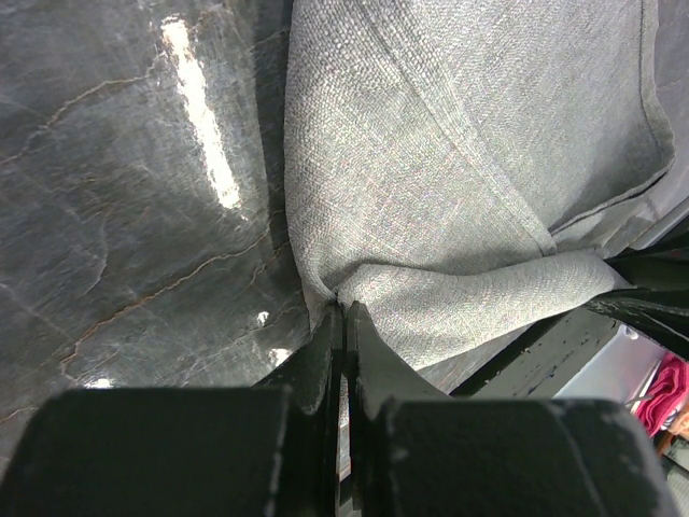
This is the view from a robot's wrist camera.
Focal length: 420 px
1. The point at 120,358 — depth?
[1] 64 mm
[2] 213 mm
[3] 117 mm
3
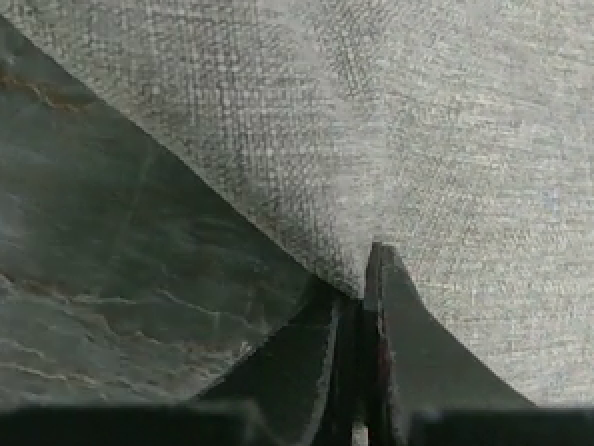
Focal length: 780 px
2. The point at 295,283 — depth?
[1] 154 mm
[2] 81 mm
1
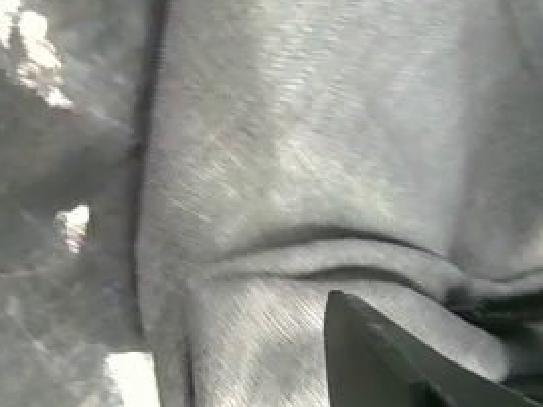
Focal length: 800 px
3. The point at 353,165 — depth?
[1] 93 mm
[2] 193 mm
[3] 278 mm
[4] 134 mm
2
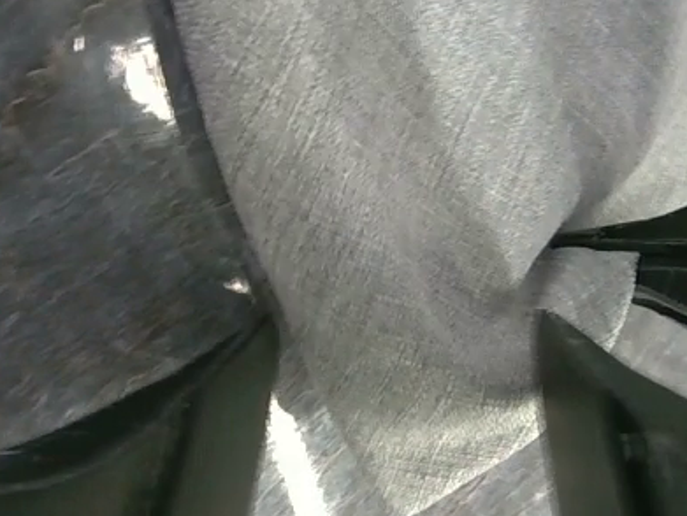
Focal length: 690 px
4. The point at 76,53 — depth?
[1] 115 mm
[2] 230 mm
1
